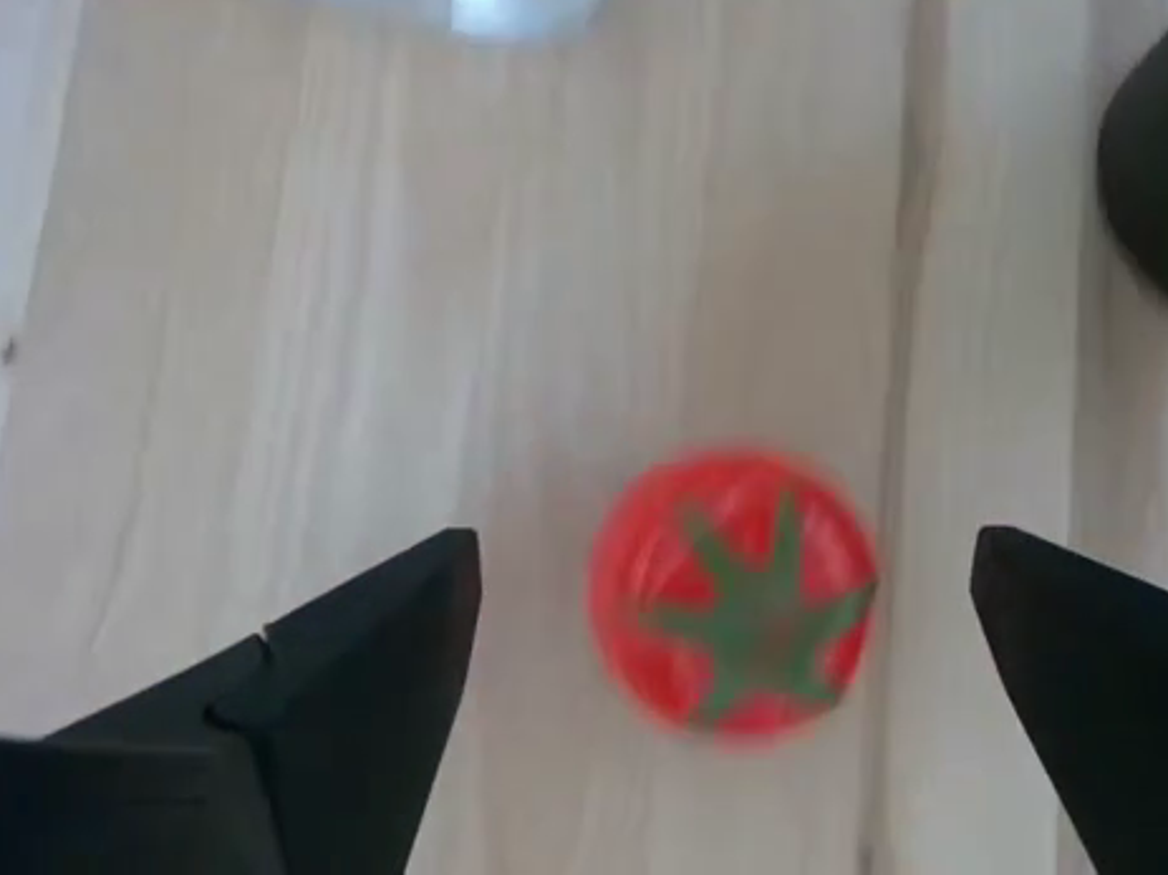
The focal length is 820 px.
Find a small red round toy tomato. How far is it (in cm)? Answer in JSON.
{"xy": [735, 563], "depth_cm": 13.5}
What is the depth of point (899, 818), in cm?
17.9
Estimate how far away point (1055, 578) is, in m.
0.09
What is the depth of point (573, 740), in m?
0.17
